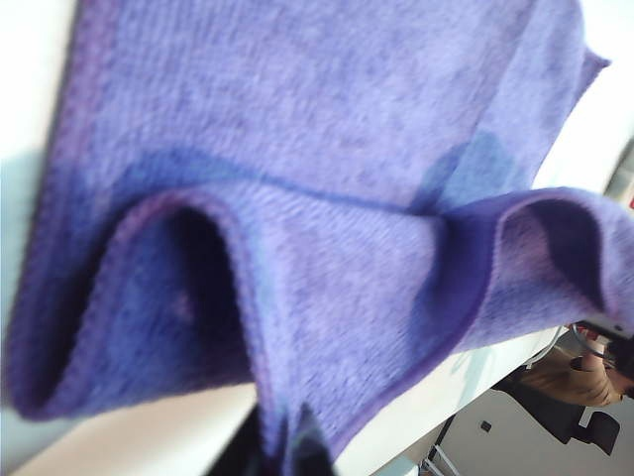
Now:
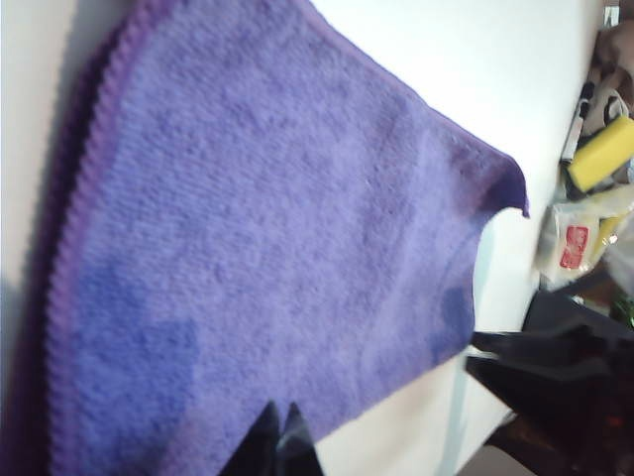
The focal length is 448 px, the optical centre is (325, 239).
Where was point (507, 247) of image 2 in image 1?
[584, 168]
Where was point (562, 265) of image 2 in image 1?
[631, 206]
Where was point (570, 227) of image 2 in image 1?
out of view
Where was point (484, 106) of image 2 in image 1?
out of view
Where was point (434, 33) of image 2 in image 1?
out of view
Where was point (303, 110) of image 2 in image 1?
out of view
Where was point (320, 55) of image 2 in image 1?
out of view
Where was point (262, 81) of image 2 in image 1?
out of view
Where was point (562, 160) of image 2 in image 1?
out of view
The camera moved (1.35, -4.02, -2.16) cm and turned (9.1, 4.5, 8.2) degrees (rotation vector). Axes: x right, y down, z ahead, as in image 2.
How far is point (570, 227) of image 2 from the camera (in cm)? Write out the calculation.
Same point in image 1: out of view, so can't triangulate
Depth: about 67.2 cm
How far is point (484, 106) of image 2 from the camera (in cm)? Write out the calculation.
Same point in image 1: out of view, so can't triangulate
Depth: about 30.7 cm
